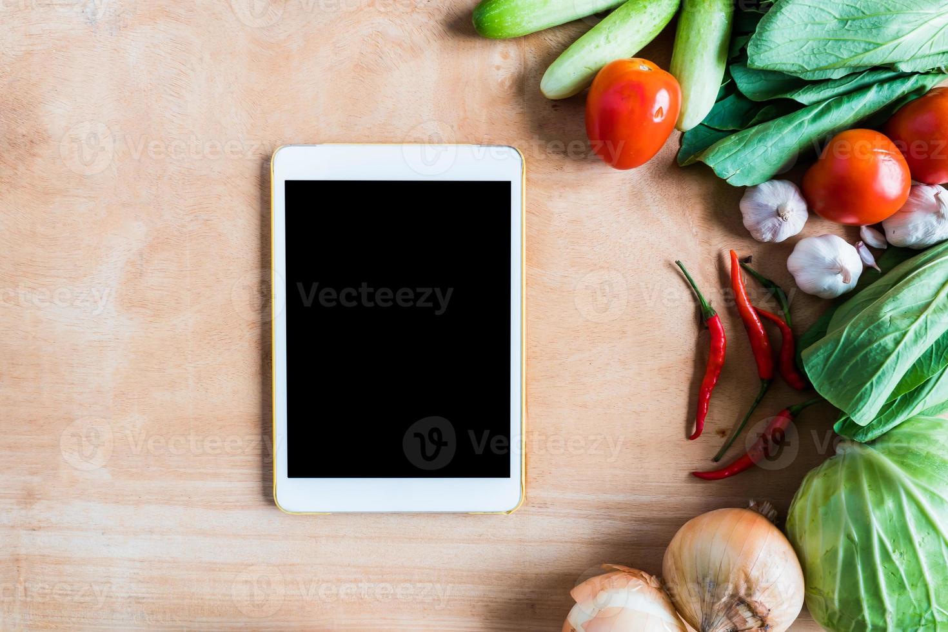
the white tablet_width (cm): 14
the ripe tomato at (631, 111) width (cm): 5
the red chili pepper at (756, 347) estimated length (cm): 12
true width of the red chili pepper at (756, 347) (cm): 1
